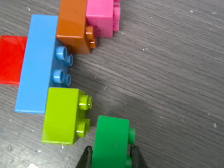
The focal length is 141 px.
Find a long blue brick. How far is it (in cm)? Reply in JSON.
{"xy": [37, 63], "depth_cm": 8.9}
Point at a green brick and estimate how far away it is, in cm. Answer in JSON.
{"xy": [111, 134], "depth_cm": 7.9}
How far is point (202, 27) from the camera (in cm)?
13.0
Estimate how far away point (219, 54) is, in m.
0.125
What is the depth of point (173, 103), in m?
0.116
